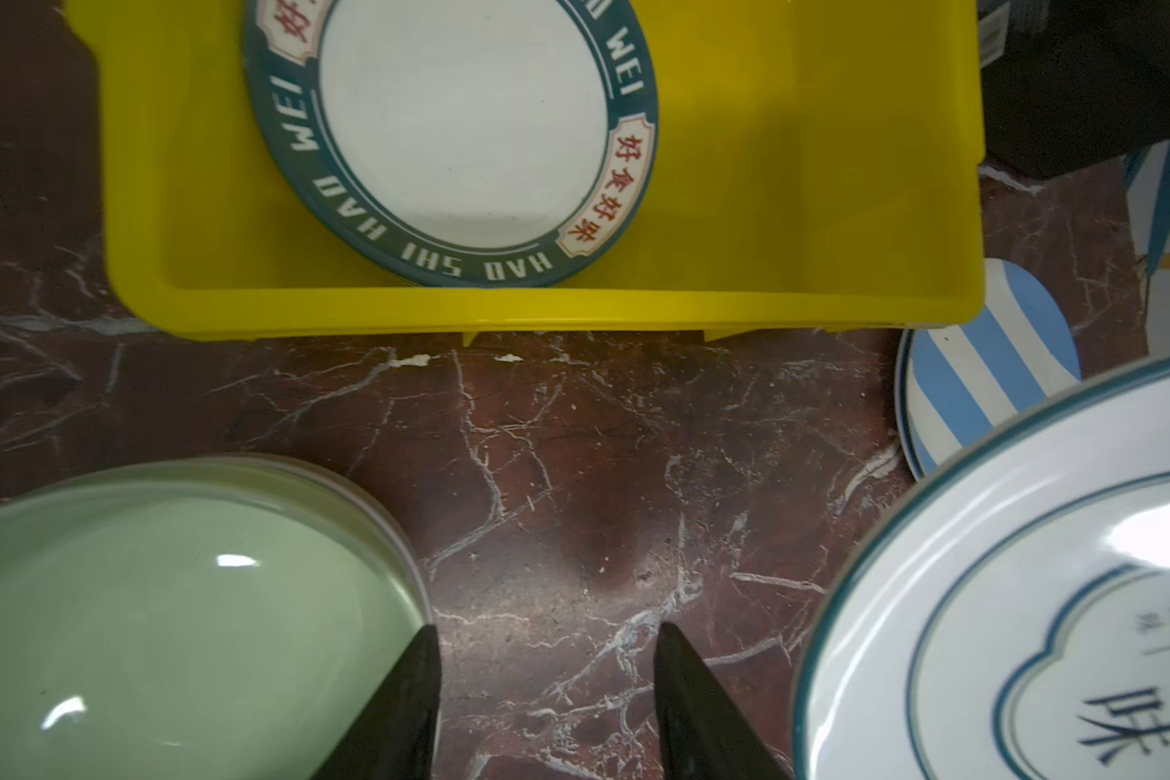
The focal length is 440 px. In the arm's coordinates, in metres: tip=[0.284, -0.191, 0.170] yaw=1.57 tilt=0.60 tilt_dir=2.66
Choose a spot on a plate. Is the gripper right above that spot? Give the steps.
Plate: pixel (457, 124)
Where the gripper would land: (456, 508)
Gap right in the image ≈ -0.004 m
Gap up in the image ≈ 0.191 m
Image right, in the arm's axes = (cos(yaw), sin(yaw)) = (cos(1.57), sin(1.57)) = (0.001, 1.000)
Image up, in the arm's axes = (-sin(yaw), cos(yaw)) = (-1.000, 0.001)
Move = gap right * image right + gap up * image up = -0.004 * (0.001, 1.000) + 0.191 * (-1.000, 0.001) = (-0.191, -0.004) m
Target = tip + move = (0.284, -0.191) + (-0.191, -0.004) = (0.093, -0.195) m
Length of the move = sqrt((-0.191)^2 + (-0.004)^2) = 0.191 m
Lined up (within 0.02 m)? 0.191 >= 0.02, so no
